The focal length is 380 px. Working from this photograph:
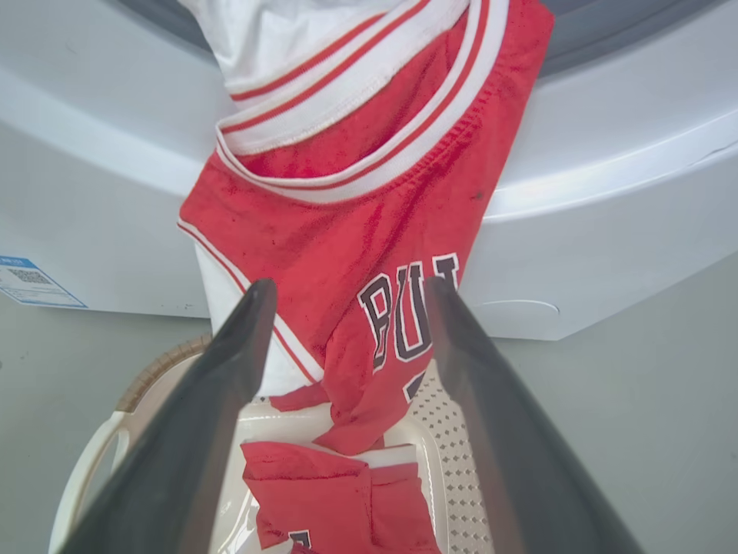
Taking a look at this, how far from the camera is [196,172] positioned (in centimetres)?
22.5

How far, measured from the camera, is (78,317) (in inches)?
15.54

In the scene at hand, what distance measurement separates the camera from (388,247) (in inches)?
8.57

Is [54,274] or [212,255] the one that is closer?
[212,255]

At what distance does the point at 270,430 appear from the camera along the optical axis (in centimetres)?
39.1

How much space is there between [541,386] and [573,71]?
0.389 m

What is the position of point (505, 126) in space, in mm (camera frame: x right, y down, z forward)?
(63, -70, 174)

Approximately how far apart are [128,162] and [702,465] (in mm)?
661

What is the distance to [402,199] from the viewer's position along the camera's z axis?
20.0 centimetres

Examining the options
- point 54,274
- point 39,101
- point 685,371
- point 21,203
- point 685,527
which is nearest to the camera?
point 39,101

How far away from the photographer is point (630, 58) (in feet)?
0.559

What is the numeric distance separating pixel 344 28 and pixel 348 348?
18.5 cm

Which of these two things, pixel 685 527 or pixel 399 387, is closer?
pixel 399 387

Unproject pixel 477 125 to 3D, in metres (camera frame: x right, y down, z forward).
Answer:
(0.050, -0.070, 0.175)

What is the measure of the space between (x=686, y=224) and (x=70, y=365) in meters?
0.542

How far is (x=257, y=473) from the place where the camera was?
31.9 centimetres

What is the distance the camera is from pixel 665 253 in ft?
0.918

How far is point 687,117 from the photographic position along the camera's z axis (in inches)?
7.63

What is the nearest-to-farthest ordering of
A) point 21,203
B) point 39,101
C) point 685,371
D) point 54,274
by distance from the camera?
1. point 39,101
2. point 21,203
3. point 54,274
4. point 685,371

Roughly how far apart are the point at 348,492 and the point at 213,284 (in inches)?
7.36

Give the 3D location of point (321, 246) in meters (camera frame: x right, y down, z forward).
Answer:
(-0.028, -0.017, 0.218)

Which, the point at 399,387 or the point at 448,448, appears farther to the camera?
the point at 448,448

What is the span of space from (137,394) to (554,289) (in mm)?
337
